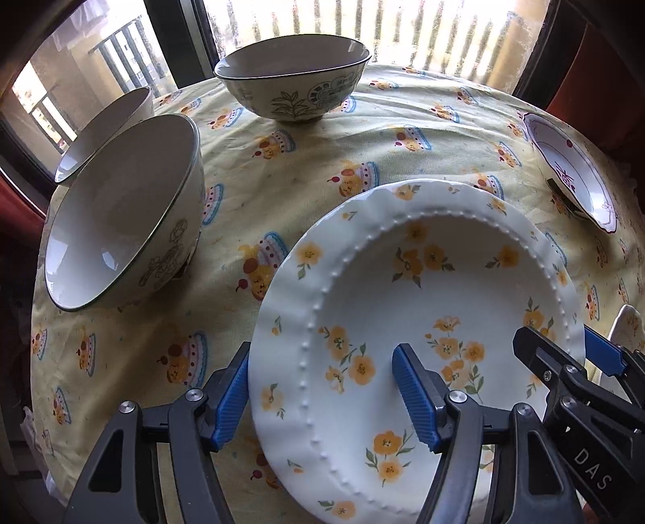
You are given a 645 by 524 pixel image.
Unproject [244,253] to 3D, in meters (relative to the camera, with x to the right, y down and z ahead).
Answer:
(-0.047, -0.016, 0.138)

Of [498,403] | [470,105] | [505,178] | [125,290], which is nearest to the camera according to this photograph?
[125,290]

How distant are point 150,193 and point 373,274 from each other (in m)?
0.146

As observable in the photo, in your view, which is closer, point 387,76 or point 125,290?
point 125,290

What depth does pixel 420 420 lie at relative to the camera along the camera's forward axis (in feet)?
0.246

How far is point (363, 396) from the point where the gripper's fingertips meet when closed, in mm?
34

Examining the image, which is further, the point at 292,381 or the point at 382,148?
the point at 382,148

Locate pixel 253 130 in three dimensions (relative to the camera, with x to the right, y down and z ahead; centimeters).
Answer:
(-6.4, -13.4, 18.4)

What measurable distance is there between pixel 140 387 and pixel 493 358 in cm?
22.0

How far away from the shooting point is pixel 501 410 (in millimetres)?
65

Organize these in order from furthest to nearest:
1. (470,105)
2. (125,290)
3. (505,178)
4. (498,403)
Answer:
(470,105)
(505,178)
(498,403)
(125,290)

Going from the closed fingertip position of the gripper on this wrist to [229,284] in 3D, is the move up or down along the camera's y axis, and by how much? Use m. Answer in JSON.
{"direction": "up", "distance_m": 0.033}

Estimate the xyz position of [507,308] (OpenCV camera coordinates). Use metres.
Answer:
(0.111, 0.016, 0.121)

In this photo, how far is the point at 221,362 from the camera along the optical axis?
0.413 ft

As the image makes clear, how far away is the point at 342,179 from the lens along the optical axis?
158 millimetres

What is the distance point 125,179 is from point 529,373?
28.8cm

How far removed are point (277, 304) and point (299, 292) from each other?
1.1 cm

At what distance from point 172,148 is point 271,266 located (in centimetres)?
9.4

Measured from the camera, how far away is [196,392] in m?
0.073

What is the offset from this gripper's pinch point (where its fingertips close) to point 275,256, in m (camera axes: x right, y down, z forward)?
(-0.028, -0.049, 0.009)

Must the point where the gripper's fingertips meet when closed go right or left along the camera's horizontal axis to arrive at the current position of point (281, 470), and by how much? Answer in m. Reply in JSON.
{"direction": "left", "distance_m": 0.018}

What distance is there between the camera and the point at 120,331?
0.427ft

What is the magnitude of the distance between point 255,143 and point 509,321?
0.745 ft

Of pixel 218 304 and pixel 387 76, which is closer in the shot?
pixel 218 304

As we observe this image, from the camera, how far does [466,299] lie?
0.126 meters

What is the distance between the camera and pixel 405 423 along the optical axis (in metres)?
0.108

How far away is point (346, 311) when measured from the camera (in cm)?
11.5
